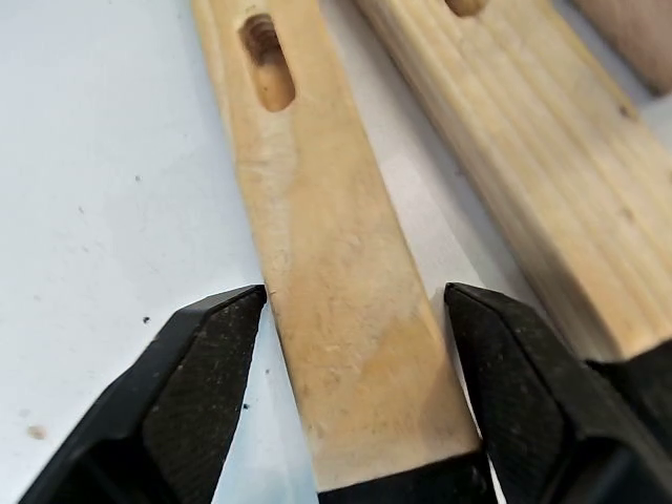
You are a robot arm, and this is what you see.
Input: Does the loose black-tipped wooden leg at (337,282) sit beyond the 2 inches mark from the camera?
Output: yes
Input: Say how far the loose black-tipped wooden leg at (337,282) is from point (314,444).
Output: 3.9 centimeters
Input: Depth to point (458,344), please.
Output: 8.9 centimeters
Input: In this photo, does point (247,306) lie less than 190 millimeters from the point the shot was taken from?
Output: yes
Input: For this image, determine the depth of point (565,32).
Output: 9.8 centimeters
